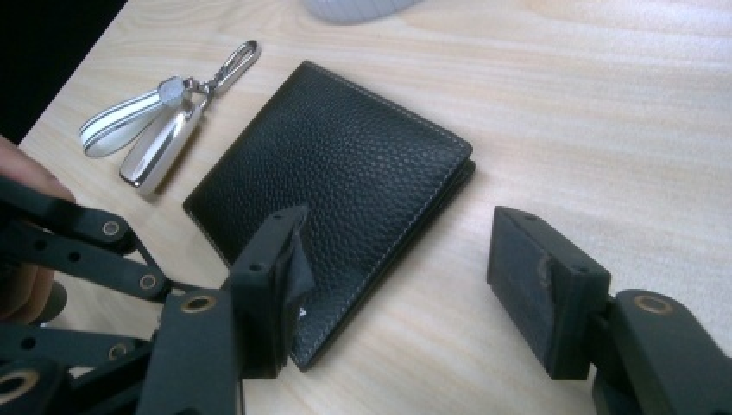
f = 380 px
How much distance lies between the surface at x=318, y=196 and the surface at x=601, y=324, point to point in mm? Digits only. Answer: 113
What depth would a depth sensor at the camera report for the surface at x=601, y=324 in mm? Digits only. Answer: 66
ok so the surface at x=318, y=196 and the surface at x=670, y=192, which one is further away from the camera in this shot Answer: surface at x=318, y=196
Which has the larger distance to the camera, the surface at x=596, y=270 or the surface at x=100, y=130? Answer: surface at x=100, y=130
